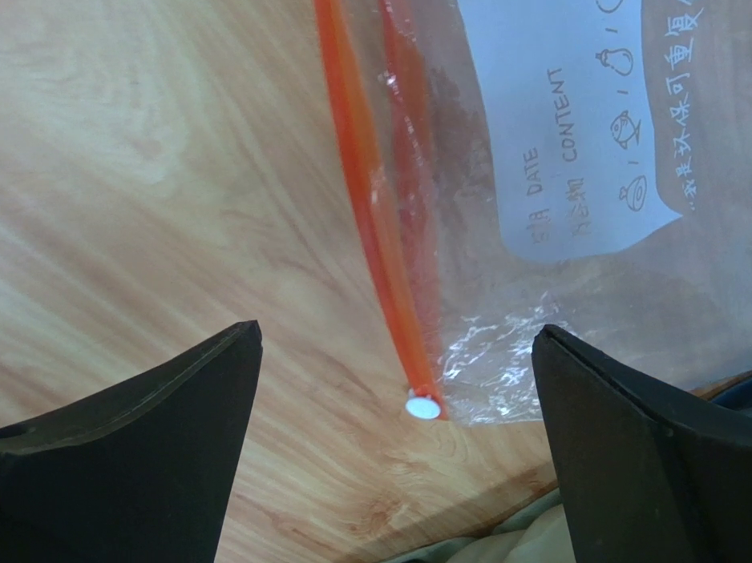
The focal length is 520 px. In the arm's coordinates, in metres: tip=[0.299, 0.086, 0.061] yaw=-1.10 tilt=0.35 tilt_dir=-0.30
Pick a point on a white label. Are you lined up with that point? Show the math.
White label: at (552, 35)
Where the gripper would land: (363, 252)
Gap right in the picture ≈ 0.061 m
Gap up in the picture ≈ 0.069 m
Picture right, in the arm's axes = (cos(yaw), sin(yaw)) = (cos(-1.10), sin(-1.10)) = (0.454, -0.891)
Picture up, in the arm's axes = (-sin(yaw), cos(yaw)) = (0.891, 0.454)
Move = gap right · picture right + gap up · picture up = 0.061 · (0.454, -0.891) + 0.069 · (0.891, 0.454) = (0.089, -0.023) m
Target = tip + move = (0.299, 0.086) + (0.089, -0.023) = (0.388, 0.063) m
Distance to move = √(0.089² + (-0.023)²) = 0.092 m
Lined up (within 0.02 m)? 0.092 ≥ 0.02, so no
